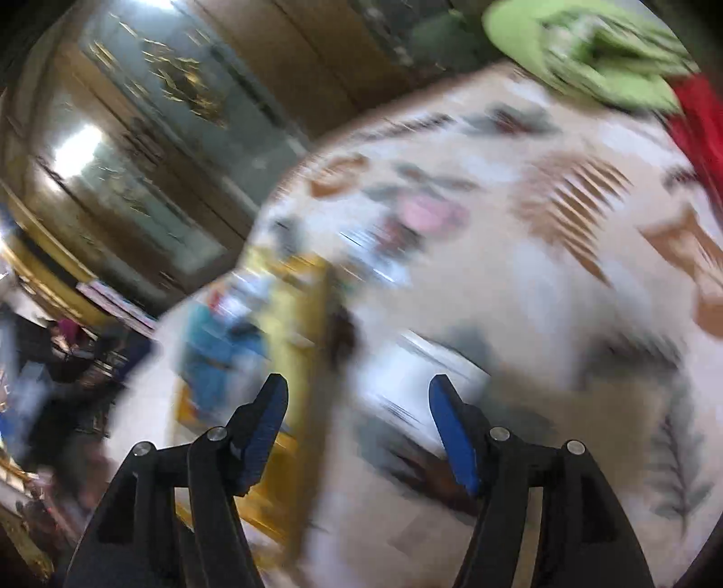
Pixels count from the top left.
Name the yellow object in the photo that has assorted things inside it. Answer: A yellow box or bin
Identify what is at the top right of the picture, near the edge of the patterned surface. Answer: It is a bunched-up light green cloth, with something red beside it.
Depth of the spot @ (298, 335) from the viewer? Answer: 21.9 centimeters
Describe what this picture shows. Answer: A blurry, tilted view past two black gripper fingers with blue pads shows a surface covered in leaf-patterned fabric, with a small white object, a yellow container of items and some green cloth on it, and wooden cabinets with glass panels behind.
